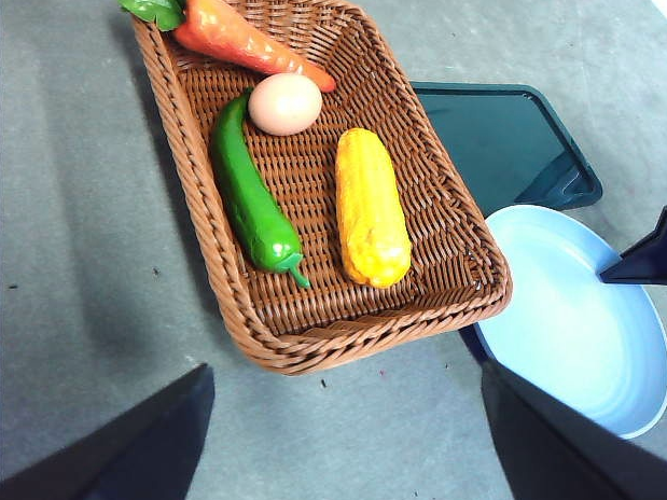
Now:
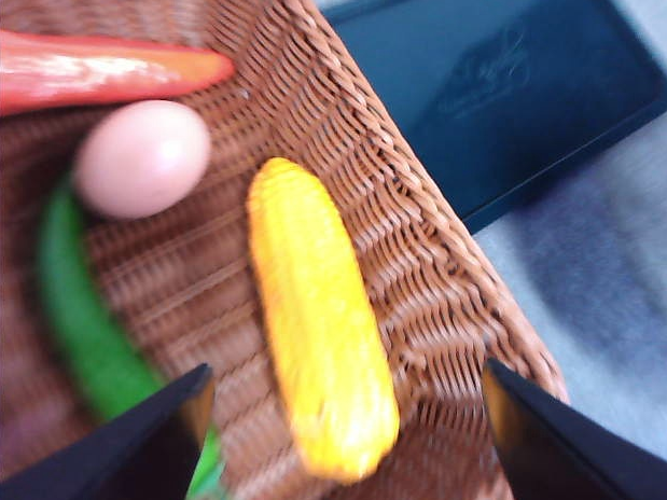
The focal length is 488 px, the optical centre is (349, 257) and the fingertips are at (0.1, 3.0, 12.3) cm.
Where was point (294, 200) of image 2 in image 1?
[368, 141]
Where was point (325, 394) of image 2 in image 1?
[374, 226]
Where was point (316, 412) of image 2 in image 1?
[366, 235]
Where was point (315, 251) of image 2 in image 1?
[377, 165]
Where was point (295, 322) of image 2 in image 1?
[361, 195]
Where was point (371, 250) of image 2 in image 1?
[405, 192]
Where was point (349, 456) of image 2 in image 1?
[381, 264]
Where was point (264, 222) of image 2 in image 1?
[348, 148]
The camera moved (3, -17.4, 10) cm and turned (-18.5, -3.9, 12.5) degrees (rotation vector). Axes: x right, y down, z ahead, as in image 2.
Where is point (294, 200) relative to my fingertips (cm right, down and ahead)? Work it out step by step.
In image 1: (368, 141)
Lens distortion: small
With the camera's turn undone = (368, 141) rotated by (18.5, 3.9, -12.5) degrees = (358, -52)
Shift in y = -52 - 200 = -252 px
Pixels from centre = -52 - 257 = -309 px
Depth = (focal length * move down - pixels from centre * move ahead) / shift = (488 * (-17.4) - (-309) * 10) / (-252) = (-8491.2 - (-3090)) / (-252) = -5401.2 / (-252) = 21.4 cm
Right of the camera = (x - centre x) * depth / focal length = (294 - 349) * 21.4 / 488 = -2.4 cm
Down from the camera = (y - centre y) * depth / focal length = (200 - 257) * 21.4 / 488 = -2.5 cm
From the fingertips = (right, down, depth) - fingertips = (-2.4, -2.5, 21.4) - (0.1, 3.0, 12.3) = (-2.5, -5.5, 9.1) cm
Between the fingers? no
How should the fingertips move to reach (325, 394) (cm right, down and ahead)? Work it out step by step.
In image 1: (374, 226)
Lens distortion: small
With the camera's turn undone = (374, 226) rotated by (18.5, 3.9, -12.5) degrees = (385, 50)
Shift in y = 50 - 394 = -344 px
Pixels from centre = 50 - 257 = -207 px
Depth = (focal length * move down - pixels from centre * move ahead) / shift = (488 * (-17.4) - (-207) * 10) / (-344) = (-8491.2 - (-2070)) / (-344) = -6421.2 / (-344) = 18.7 cm
Right of the camera = (x - centre x) * depth / focal length = (325 - 349) * 18.7 / 488 = -0.9 cm
Down from the camera = (y - centre y) * depth / focal length = (394 - 257) * 18.7 / 488 = 5.2 cm
From the fingertips = (right, down, depth) - fingertips = (-0.9, 5.2, 18.7) - (0.1, 3.0, 12.3) = (-1.0, 2.2, 6.4) cm
Between the fingers? no
